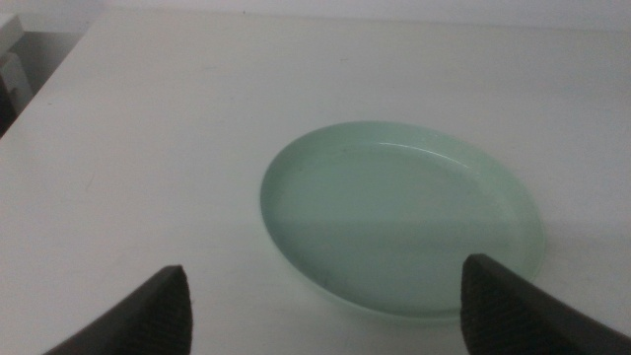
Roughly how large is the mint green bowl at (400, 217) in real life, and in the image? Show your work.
True size ≈ 18.1 cm
Opposite edges: (261, 191), (543, 248)
Size in the image = √((543 − 261)² + (248 − 191)²) = 288 px
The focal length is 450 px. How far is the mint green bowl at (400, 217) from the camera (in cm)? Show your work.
Depth = focal length × true size ÷ size in the image = 450 × 18.1 ÷ 288 = 28.3 cm
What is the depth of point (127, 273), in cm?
25.7
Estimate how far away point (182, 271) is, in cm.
11.1
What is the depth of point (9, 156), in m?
0.333
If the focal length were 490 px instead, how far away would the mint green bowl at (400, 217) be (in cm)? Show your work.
Depth = focal length × true size ÷ size in the image = 490 × 18.1 ÷ 288 = 30.8 cm
